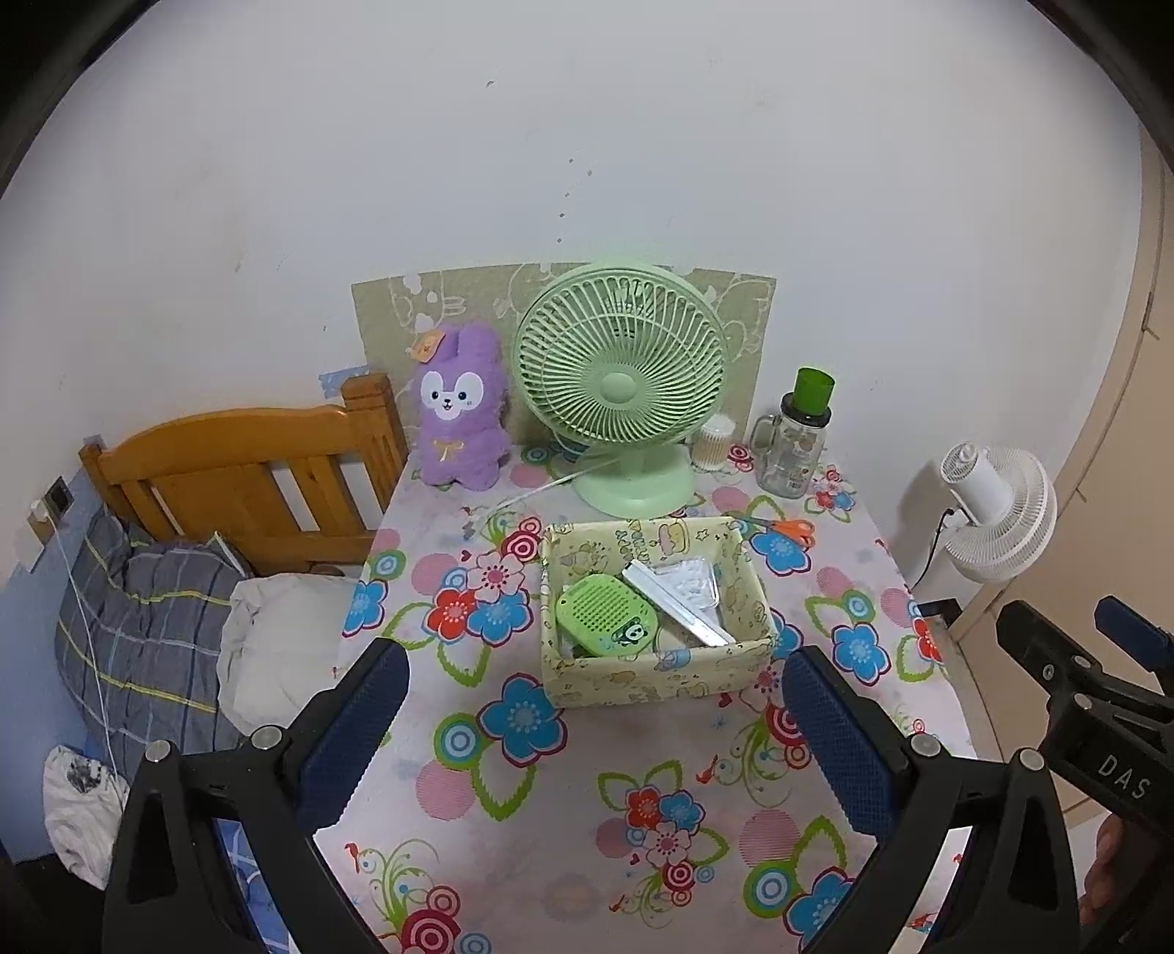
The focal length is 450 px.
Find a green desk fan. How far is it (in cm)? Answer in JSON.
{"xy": [621, 362], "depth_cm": 39.3}
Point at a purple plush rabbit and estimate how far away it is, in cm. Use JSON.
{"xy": [462, 445], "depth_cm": 58.0}
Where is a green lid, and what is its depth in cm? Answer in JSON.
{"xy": [813, 385], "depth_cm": 50.6}
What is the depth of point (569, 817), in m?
0.322
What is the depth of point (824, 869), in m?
0.265
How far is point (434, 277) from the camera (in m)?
0.518
